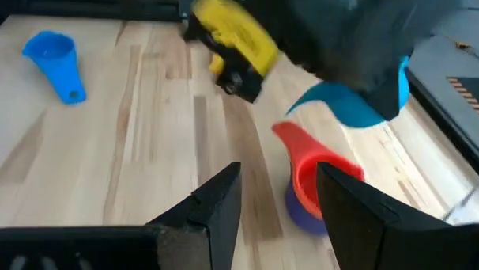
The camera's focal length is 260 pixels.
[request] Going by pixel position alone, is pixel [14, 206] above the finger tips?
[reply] No.
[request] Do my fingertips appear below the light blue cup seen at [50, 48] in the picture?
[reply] Yes.
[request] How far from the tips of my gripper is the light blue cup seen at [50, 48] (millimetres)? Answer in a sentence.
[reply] It measures 448 mm.
